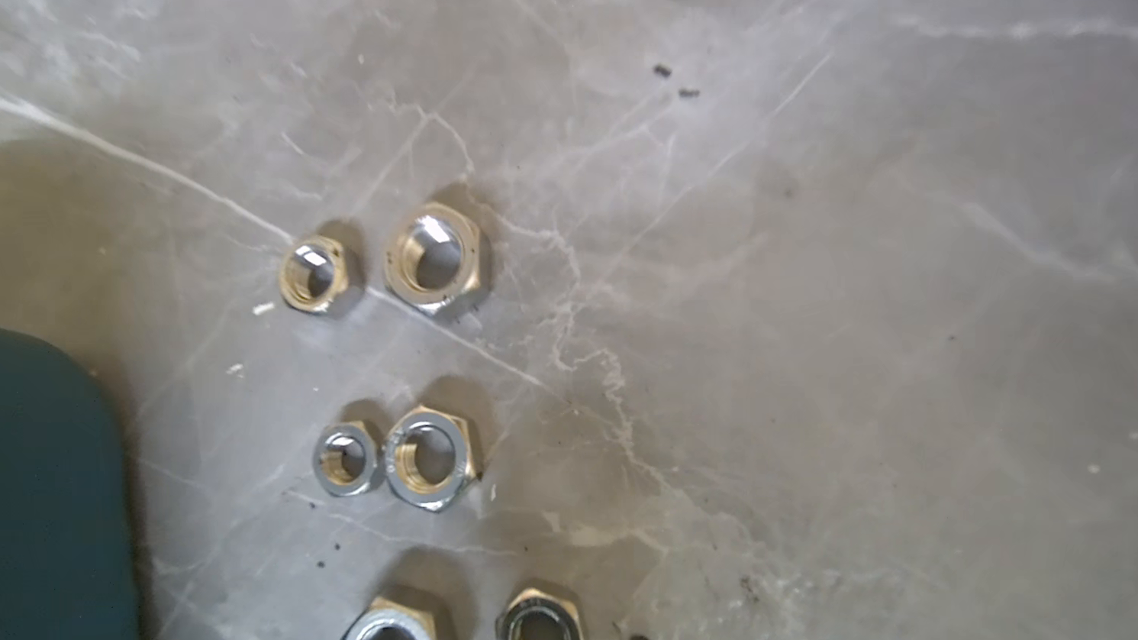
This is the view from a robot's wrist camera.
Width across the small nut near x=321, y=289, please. 22 millimeters
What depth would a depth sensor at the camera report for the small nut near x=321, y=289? 141 millimeters
